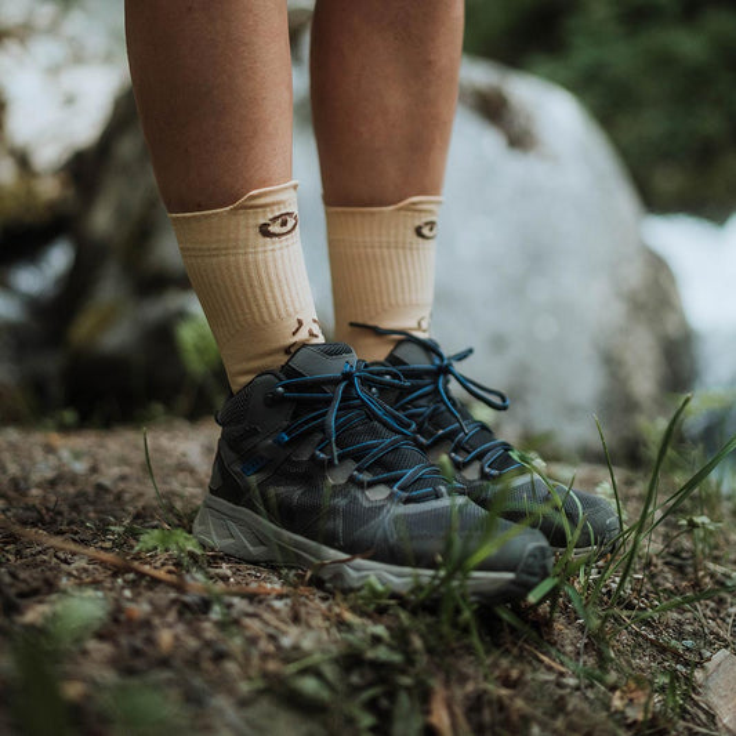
[request] From the camera's point of view, is the large boulder at (541, 264) or the boot tongue at (319, 359) farther away?
[reply] the large boulder
[request] More than 30 centimeters between the camera and the beige crew sock at (250, 281)? Reply YES or NO.
[reply] YES
[request] Is point (275, 73) more than 60 centimeters from where the picture was taken? Reply YES or NO.
[reply] YES
[request] Judging from the image, how far is the beige crew sock at (250, 281) from the boot tongue at (319, 359)?
[reply] 8.2 centimeters
[request] how far is the dark grey hiking boot at (348, 486) from the sock cuff at (242, 223) in real life
[reply] 21.5 centimeters
